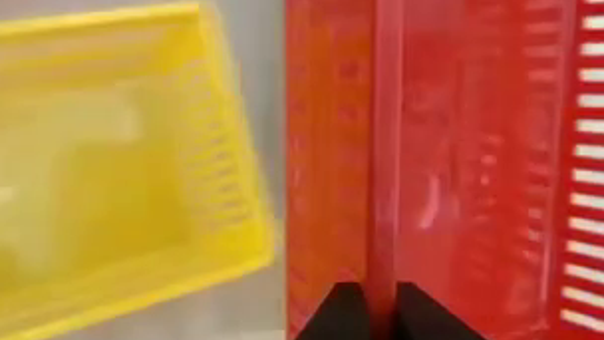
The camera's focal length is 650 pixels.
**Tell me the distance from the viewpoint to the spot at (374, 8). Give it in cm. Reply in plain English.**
Depth: 9.6 cm.

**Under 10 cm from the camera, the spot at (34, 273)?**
Nope

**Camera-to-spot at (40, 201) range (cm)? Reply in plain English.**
It's roughly 27.7 cm from the lens.

